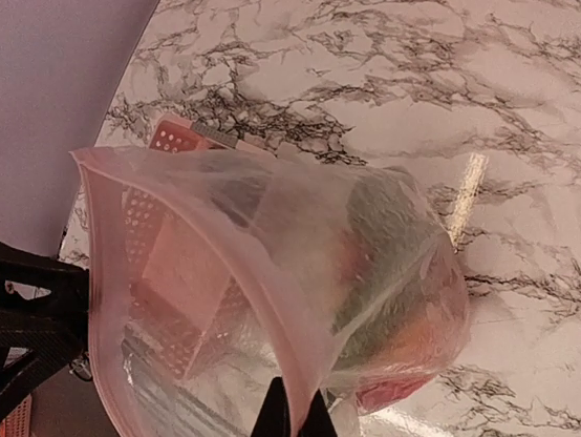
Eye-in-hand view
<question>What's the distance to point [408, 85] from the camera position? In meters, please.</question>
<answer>around 0.401m</answer>
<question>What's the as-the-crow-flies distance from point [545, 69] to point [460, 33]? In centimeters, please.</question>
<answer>around 11.6cm</answer>
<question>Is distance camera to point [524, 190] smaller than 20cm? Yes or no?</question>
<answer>no</answer>
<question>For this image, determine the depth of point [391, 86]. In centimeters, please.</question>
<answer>around 41.0cm</answer>
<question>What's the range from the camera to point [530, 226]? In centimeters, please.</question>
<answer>around 32.5cm</answer>
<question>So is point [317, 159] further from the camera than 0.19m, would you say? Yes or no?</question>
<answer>yes</answer>
